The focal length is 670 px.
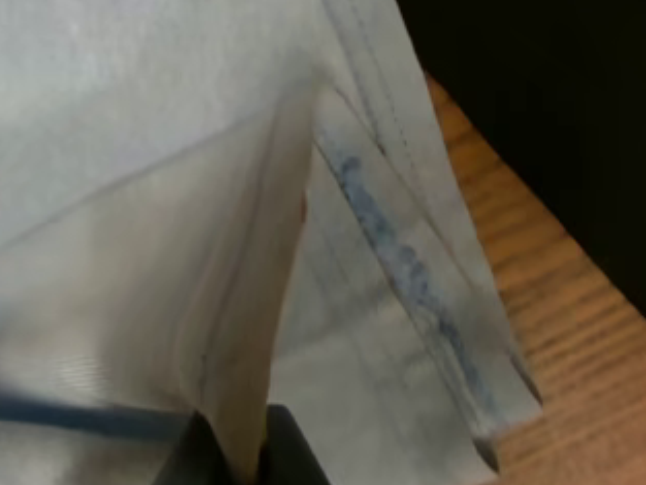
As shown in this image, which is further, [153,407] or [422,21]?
[153,407]

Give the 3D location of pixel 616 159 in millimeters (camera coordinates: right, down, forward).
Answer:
(64, -19, 157)

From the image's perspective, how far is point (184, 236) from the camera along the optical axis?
6.49 inches

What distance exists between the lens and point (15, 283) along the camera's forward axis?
0.171m

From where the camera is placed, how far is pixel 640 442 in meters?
0.182

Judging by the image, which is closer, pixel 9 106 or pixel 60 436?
pixel 9 106

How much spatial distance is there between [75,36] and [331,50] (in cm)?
6.2

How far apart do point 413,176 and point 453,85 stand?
0.023 meters

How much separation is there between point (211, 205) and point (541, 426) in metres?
0.101

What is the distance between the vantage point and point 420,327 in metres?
0.170

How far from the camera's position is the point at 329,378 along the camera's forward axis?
17.3 cm

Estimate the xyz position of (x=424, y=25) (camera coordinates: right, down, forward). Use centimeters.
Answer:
(2.2, -4.9, 15.1)

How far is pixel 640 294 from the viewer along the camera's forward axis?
6.67 inches

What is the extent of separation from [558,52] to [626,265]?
0.175 feet

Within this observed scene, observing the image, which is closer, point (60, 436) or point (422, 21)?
point (422, 21)

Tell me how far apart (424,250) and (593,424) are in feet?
0.209

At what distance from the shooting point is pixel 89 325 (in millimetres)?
173

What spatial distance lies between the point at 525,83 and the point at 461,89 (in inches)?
0.53

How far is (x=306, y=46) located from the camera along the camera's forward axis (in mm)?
152

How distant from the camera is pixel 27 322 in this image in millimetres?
174

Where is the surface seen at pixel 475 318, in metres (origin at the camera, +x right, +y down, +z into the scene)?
(0.036, 0.018, 0.169)
